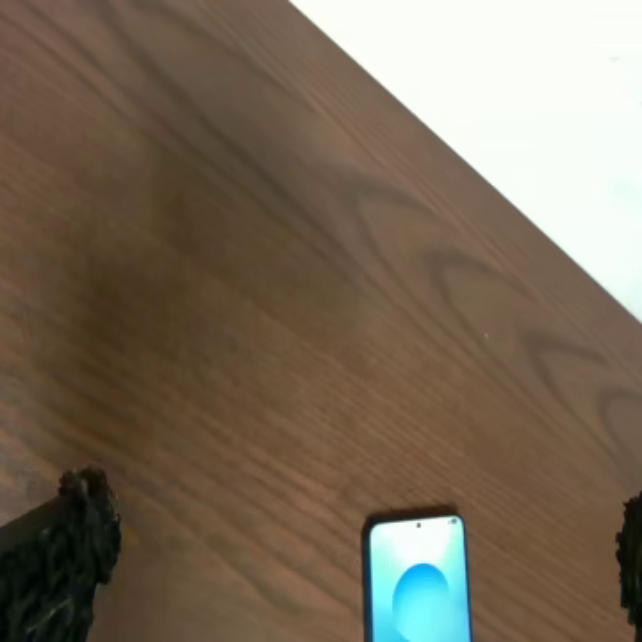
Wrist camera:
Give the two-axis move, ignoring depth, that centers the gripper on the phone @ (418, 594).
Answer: 3.1 centimetres to the right / 23.2 centimetres down
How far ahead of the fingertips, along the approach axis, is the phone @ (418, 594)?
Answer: About 17.2 centimetres
